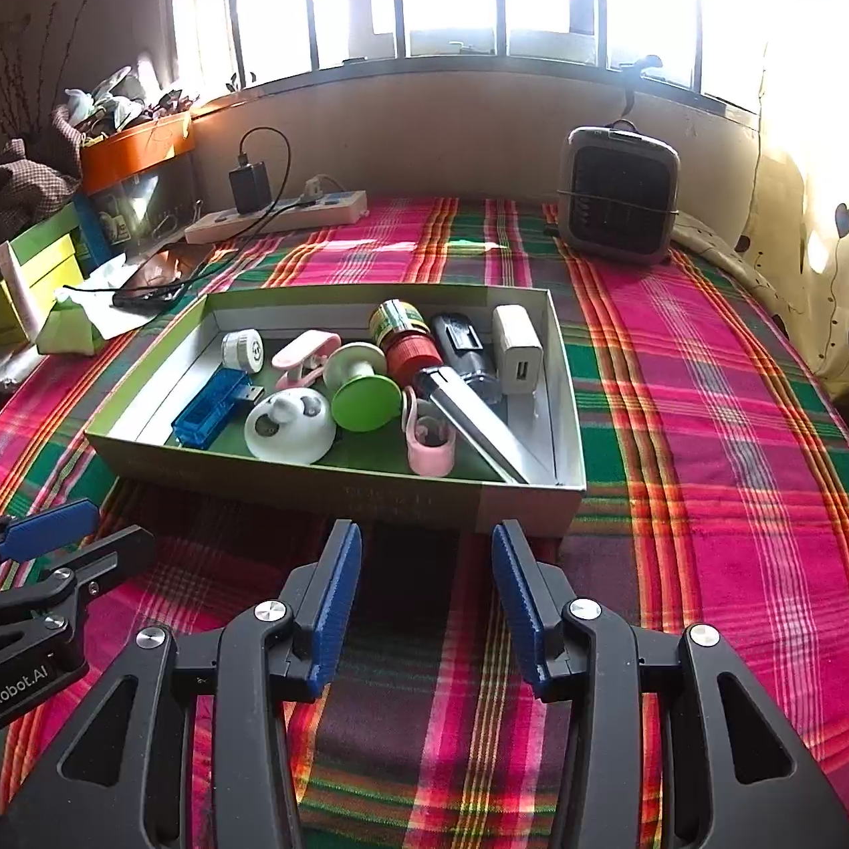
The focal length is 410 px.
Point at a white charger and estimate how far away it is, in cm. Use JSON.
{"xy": [519, 355], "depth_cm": 19.6}
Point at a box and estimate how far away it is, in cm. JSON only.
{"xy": [333, 307], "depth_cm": 25.6}
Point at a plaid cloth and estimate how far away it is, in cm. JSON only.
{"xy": [735, 509], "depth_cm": 15.6}
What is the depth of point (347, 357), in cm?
19.8
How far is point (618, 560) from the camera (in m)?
0.148
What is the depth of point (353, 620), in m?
0.139
